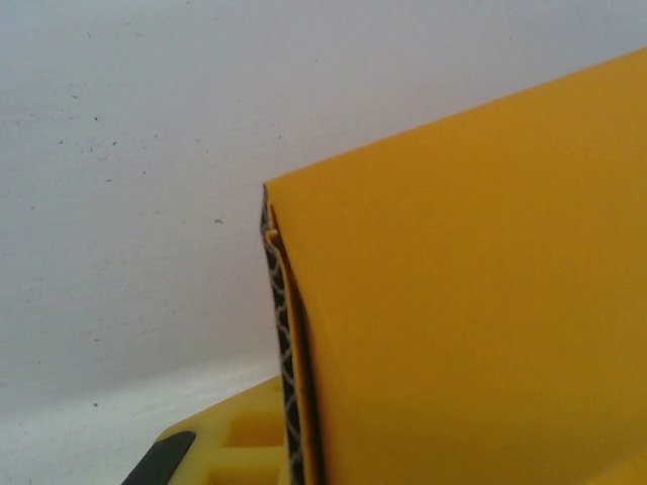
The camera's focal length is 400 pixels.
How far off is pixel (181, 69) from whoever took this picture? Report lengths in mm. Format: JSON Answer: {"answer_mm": 133}
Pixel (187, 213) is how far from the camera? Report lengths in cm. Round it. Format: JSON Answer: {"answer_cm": 13}
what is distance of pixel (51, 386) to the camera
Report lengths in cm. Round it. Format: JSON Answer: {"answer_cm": 12}
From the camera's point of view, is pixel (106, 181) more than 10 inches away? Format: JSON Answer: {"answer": false}
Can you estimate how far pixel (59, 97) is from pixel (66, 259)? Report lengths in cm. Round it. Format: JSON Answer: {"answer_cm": 5}
